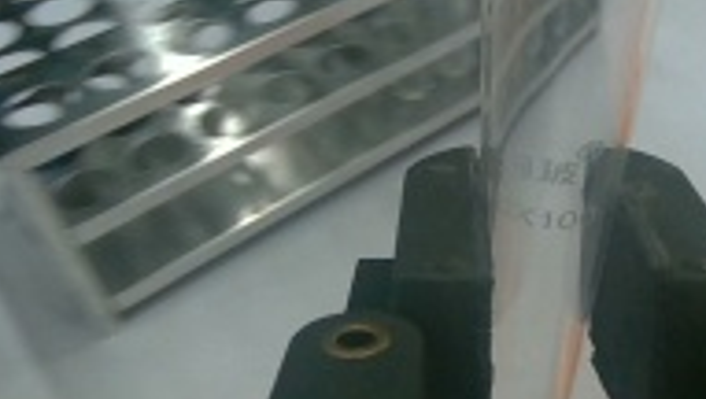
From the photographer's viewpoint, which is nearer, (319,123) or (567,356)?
(567,356)

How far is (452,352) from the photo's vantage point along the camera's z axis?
3.00 inches

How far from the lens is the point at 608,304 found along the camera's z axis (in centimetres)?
8.7

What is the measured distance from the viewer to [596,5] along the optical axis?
0.209 feet

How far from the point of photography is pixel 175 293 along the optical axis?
0.274 meters

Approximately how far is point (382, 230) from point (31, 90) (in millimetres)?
113

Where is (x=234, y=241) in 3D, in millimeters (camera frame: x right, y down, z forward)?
(-38, 14, 274)

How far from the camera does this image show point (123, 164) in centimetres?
25.2

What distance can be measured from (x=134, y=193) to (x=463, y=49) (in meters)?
0.128

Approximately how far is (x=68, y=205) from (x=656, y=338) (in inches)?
7.94

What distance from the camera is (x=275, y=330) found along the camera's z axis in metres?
0.254

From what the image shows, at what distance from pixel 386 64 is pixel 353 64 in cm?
1.1

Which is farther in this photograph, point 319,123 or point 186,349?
point 319,123

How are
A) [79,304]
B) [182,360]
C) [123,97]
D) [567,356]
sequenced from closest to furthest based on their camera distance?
[567,356]
[123,97]
[182,360]
[79,304]

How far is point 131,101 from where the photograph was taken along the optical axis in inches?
9.05

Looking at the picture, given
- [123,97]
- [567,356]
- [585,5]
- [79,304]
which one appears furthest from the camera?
[79,304]

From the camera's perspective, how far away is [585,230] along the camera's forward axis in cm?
8.1

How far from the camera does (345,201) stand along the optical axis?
0.292 m

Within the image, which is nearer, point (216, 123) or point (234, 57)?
point (234, 57)

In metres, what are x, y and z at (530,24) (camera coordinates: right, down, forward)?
(0.015, -0.015, 0.067)

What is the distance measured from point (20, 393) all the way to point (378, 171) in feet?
0.445

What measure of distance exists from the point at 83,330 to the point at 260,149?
8.1cm

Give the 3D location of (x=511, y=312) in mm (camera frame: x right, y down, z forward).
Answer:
(18, 13, 90)
